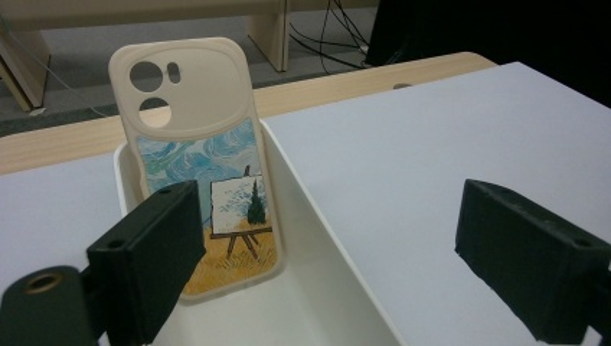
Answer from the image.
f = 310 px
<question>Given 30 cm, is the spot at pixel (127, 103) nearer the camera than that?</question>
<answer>Yes</answer>
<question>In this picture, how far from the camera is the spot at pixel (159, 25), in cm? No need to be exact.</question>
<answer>208 cm</answer>
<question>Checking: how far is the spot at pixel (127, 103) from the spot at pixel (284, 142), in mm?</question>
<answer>189 mm</answer>
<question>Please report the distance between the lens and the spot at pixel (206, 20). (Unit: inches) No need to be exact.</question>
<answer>86 in</answer>
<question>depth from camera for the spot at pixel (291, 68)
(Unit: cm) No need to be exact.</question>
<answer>180 cm</answer>
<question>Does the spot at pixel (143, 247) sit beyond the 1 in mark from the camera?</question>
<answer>Yes</answer>
